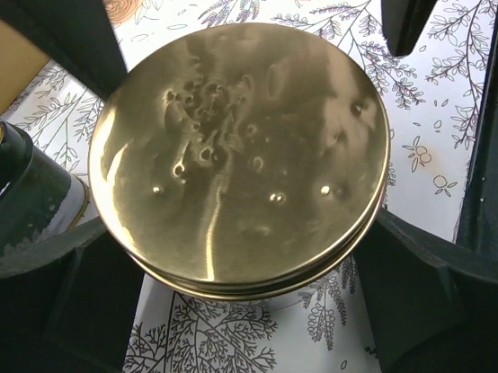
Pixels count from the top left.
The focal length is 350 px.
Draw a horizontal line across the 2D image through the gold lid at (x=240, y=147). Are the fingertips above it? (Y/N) N
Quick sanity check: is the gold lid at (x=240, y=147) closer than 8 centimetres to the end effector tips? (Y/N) Y
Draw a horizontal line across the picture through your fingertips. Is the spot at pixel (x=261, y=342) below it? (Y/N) Y
